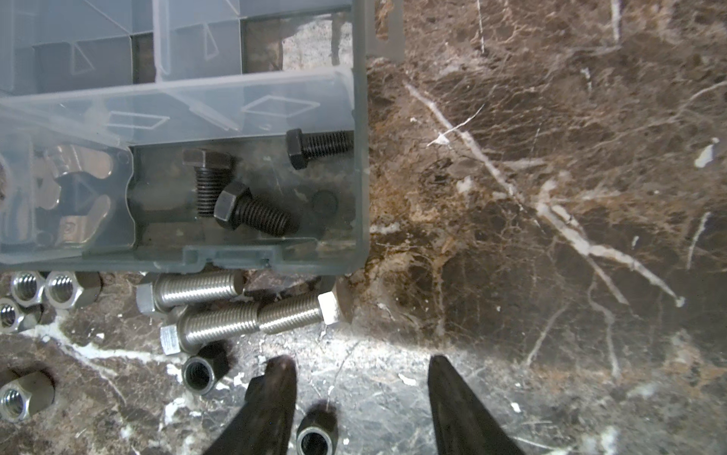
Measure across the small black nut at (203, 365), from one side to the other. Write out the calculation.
Real size ≈ 1.8 cm
Edge pixels: (196, 355), (216, 382)
Size in pixels = √((216 − 196)² + (382 − 355)²) = 34 px
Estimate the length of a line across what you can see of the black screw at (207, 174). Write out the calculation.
Real size ≈ 3.4 cm
Edge pixels: (207, 150), (207, 217)
Size in pixels = 217 − 150 = 67 px
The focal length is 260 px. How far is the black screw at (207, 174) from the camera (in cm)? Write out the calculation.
Distance from the camera = focal length × real size ÷ size in pixels = 260 × 3.4 ÷ 67 = 13.2 cm
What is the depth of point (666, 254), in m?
0.126
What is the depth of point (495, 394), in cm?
13.6
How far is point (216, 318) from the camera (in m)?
0.138
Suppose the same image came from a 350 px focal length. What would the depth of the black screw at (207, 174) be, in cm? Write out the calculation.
Distance from the camera = focal length × real size ÷ size in pixels = 350 × 3.4 ÷ 67 = 17.8 cm
